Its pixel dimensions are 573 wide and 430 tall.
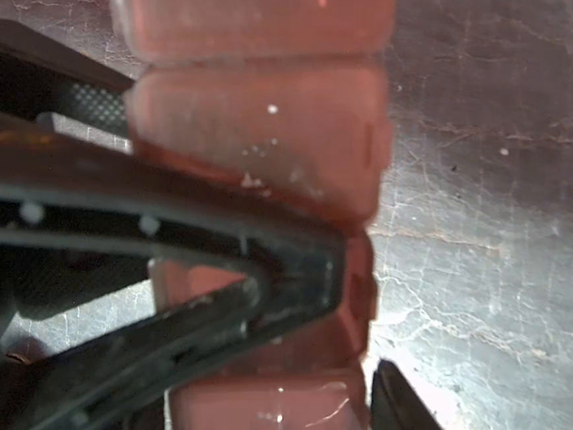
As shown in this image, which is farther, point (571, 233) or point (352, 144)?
point (571, 233)

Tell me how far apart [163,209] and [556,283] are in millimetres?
201

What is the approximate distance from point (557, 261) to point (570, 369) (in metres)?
0.04

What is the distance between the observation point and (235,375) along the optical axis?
9.3 cm

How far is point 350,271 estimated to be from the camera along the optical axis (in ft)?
0.27

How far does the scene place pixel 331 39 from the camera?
0.06m

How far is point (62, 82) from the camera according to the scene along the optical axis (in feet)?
0.29

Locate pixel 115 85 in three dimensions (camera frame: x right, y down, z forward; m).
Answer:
(-0.037, -0.027, 0.092)

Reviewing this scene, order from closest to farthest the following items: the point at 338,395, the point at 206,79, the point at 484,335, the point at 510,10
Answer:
the point at 206,79 → the point at 338,395 → the point at 510,10 → the point at 484,335

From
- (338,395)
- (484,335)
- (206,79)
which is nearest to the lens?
(206,79)

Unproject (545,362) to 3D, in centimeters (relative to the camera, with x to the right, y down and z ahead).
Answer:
(11.3, 5.8, 21.5)

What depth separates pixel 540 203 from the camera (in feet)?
0.68

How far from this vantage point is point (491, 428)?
0.23 meters

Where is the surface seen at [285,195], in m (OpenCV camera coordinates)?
(0.000, -0.003, 0.073)

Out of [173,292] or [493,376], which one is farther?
[493,376]

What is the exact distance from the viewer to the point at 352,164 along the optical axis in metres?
0.07

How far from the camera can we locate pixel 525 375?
218mm

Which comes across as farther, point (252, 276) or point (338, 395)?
point (338, 395)

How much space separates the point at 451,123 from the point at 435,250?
0.06m

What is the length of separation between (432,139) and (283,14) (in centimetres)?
16.9

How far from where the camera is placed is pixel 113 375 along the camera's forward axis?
7.5cm

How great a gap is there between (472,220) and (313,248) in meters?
0.16
